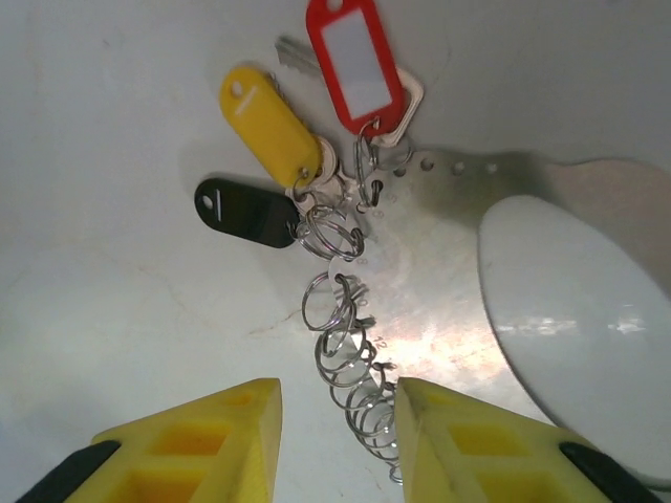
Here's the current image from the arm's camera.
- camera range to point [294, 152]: 0.142 m
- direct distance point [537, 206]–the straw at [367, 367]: no straw in this image
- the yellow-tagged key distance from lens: 0.143 m
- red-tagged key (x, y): [356, 63]
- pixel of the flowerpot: not in frame
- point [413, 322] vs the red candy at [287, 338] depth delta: no red candy visible
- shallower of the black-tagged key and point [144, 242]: the black-tagged key
